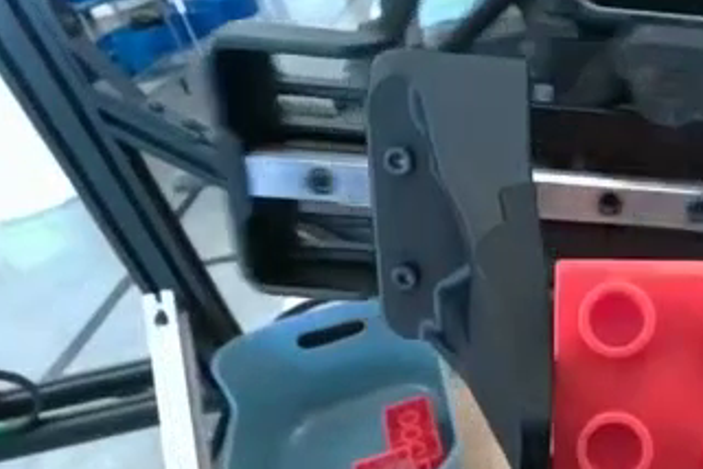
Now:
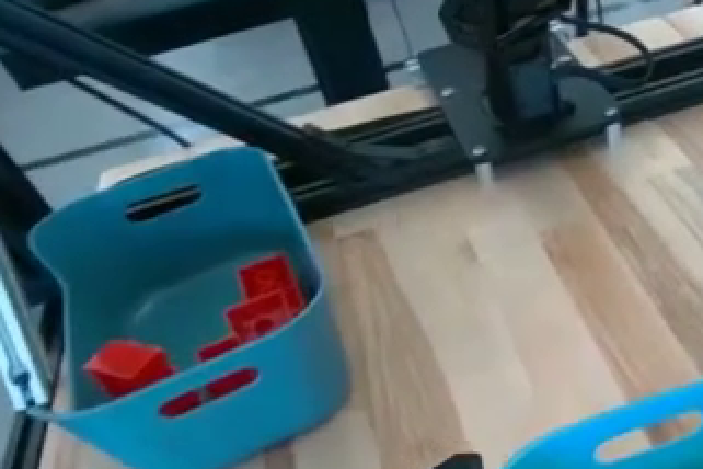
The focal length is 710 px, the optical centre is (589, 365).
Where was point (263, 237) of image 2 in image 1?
[416, 372]
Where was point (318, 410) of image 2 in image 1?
out of view
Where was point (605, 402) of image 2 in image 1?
out of view
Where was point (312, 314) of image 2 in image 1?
out of view
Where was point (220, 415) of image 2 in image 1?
out of view
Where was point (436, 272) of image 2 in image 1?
hidden
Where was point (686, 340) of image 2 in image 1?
out of view
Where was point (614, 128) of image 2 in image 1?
out of view
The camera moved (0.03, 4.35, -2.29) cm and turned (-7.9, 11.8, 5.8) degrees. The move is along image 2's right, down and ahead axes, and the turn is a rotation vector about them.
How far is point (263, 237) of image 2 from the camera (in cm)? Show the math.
Match in image 1: (416, 372)
Lens distortion: small
Corrected for the turn = (416, 372) rotated by (7.9, -11.8, -5.8) degrees = (245, 297)
Parallax in y = 297 - 237 = 60 px
Pixels from centre = 297 - 365 = -68 px
Depth = (focal length × move down - pixels from centre × move ahead) / parallax = (710 × 4.35 - (-68) × (-2.29)) / 60 = (3088.5 - 155.72) / 60 = 2932.78 / 60 = 48.9 cm
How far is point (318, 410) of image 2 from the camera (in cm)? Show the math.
Match in image 1: out of view, so can't triangulate
Depth by eye ≈ 38.3 cm
